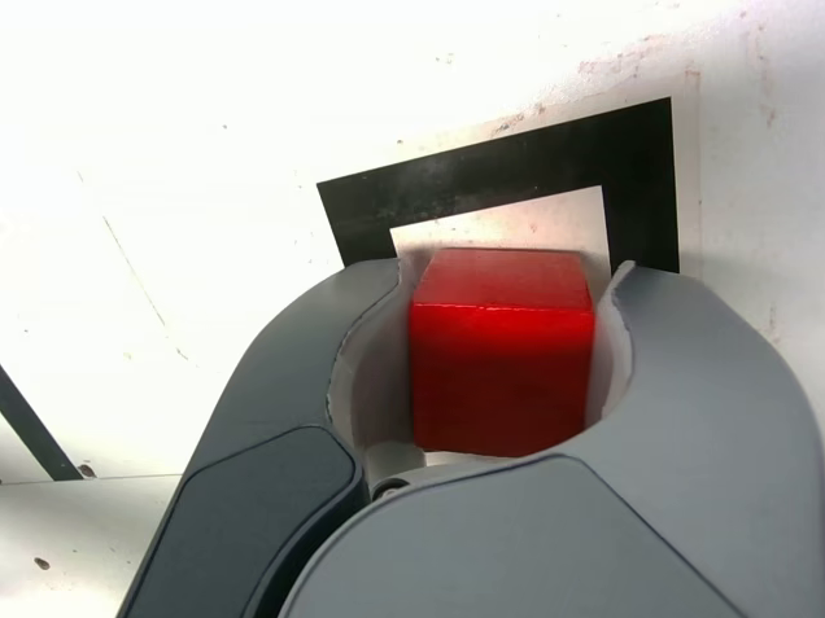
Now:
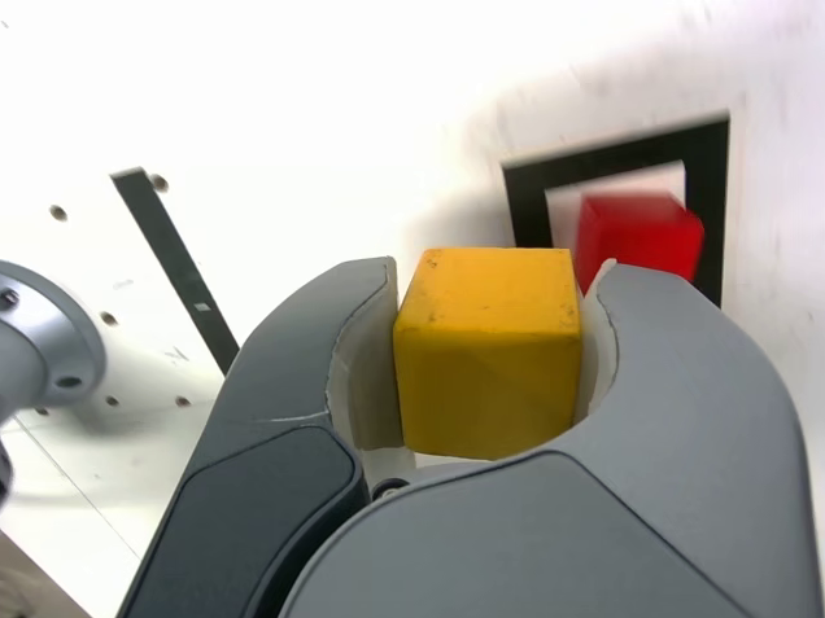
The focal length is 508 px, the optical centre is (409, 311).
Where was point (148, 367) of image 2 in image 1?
out of view
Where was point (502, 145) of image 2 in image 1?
[311, 152]
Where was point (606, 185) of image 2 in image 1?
[479, 216]
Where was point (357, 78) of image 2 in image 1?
[90, 50]
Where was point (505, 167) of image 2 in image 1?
[321, 186]
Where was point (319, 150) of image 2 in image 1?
[68, 160]
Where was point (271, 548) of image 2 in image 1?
on the gripper
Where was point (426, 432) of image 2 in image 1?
moved
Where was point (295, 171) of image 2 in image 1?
[45, 189]
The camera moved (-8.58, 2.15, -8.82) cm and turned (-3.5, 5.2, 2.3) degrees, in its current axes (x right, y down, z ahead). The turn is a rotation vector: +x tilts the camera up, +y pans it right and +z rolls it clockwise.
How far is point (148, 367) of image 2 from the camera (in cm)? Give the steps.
In image 1: out of view, so can't triangulate
Depth ~ 32.1 cm
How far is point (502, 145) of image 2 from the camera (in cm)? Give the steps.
In image 1: (311, 152)
Lens distortion: small
Corrected for the turn = (311, 152) rotated by (3.5, -5.2, -2.3) degrees = (252, 118)
Shift in x = 252 - 502 = -250 px
Pixels from centre = 252 - 409 = -157 px
Depth = (focal length * move right - pixels from centre * move ahead) / shift = (508 * (-8.58) - (-157) * (-8.82)) / (-250) = (-4358.64 - 1384.74) / (-250) = -5743.38 / (-250) = 23.0 cm
